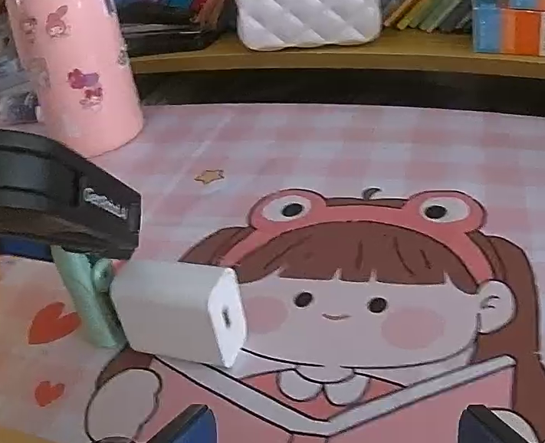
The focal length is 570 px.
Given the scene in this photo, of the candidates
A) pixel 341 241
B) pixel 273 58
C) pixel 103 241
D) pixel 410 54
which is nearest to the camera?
pixel 103 241

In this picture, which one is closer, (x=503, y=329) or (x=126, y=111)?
(x=503, y=329)

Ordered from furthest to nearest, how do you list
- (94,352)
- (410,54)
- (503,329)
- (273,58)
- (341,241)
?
(273,58), (410,54), (341,241), (94,352), (503,329)

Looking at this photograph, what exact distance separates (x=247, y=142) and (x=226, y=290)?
218mm

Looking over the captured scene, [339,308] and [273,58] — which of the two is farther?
[273,58]

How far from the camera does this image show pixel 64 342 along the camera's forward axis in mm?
281

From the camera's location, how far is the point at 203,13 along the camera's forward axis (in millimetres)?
547

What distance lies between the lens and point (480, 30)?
0.43 metres

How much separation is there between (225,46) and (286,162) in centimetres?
19.1

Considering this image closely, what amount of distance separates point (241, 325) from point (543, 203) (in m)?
0.20

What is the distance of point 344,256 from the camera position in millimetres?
305

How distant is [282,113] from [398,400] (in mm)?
308

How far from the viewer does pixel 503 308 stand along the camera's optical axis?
25.3cm

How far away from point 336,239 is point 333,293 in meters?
0.05

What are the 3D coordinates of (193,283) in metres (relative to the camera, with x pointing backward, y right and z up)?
(-0.235, -0.033, -0.025)

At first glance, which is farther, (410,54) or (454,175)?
(410,54)

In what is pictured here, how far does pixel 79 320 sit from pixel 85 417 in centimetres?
6.8

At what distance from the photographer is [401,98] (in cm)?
49.0

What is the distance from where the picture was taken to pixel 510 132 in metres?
0.40

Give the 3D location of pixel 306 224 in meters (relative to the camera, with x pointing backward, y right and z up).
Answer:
(-0.335, 0.020, -0.001)

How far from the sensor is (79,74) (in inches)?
16.88

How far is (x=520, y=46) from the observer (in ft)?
1.40

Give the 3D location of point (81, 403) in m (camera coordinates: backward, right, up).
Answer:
(-0.244, -0.089, -0.081)
